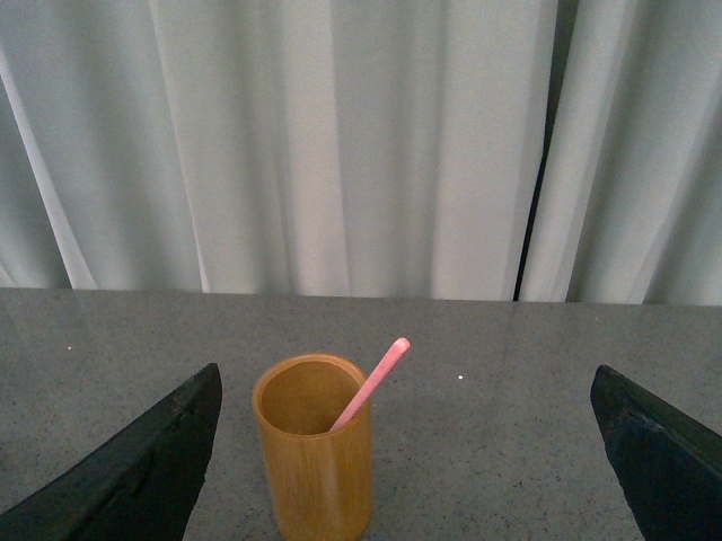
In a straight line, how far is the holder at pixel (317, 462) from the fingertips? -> around 21.3 centimeters
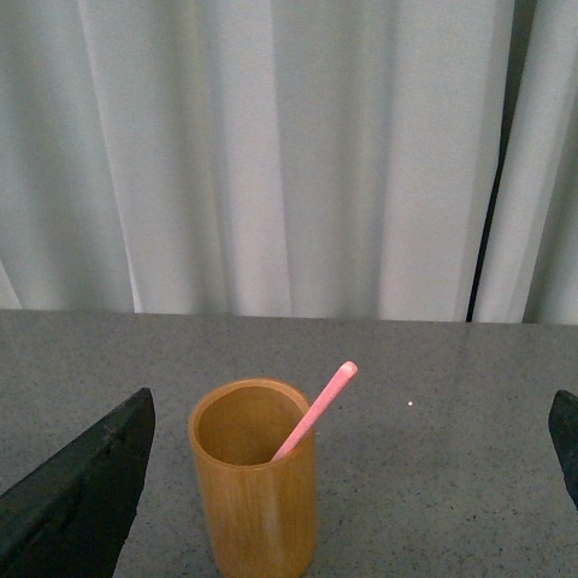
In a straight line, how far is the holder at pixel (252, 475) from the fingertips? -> around 19.9 centimeters
